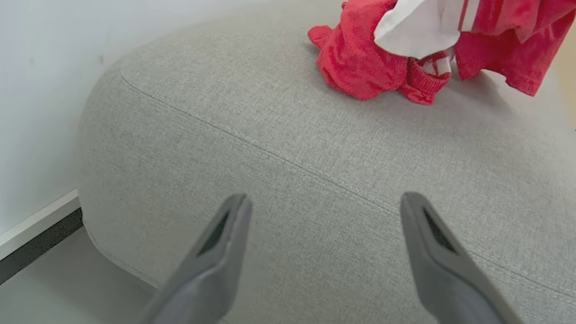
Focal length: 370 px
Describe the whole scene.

A rounded, grey fabric-covered piece of furniture with a visible seam fills most of the view, and crumpled red and white cloth rests on it near the top right. Two dark gripper fingers reach in from the bottom edge. A pale wall and a strip of grey floor can be seen on the left.

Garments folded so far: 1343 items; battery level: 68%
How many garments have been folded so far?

So far, 1343 items have been folded.

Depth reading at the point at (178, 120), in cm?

32.8

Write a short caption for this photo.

Red and white fabric lies on a rounded grey upholstered surface.

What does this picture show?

It shows a gripper's two dark fingers in front of a grey padded seat with a bundle of red and white cloth on top.

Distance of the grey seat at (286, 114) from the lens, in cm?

32.4

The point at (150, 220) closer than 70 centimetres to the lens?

Yep

